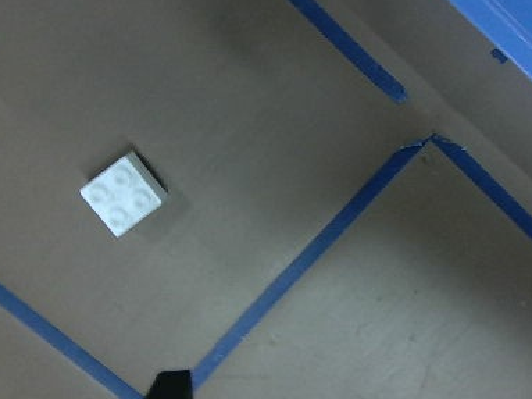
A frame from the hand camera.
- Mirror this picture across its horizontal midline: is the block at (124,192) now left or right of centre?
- left
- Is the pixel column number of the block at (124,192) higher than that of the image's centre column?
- no
